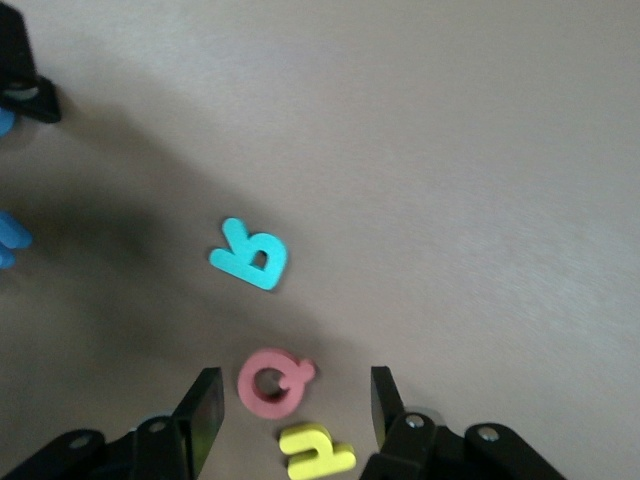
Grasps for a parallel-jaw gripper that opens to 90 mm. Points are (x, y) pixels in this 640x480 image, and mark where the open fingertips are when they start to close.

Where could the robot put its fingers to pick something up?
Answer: [[233, 297], [272, 210]]

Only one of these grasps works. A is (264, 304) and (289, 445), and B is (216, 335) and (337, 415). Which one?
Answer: B

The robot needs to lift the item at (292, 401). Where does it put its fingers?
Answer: [[224, 356], [322, 403]]

